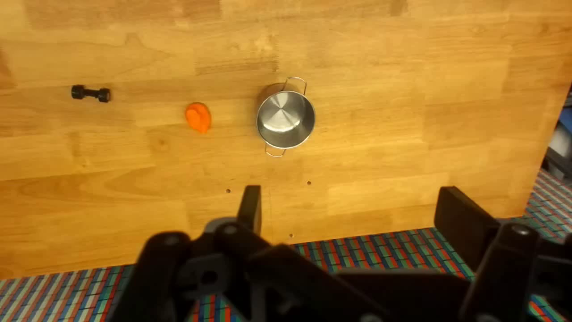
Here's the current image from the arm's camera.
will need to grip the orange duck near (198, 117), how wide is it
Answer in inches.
Just about 1.6 in.

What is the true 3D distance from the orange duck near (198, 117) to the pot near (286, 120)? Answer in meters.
Estimated: 0.151 m.

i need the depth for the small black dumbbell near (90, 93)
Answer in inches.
It's 20.1 in away.

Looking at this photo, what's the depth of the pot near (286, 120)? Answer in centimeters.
It's roughly 58.1 cm from the lens.

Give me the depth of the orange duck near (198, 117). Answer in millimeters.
522 mm from the camera.

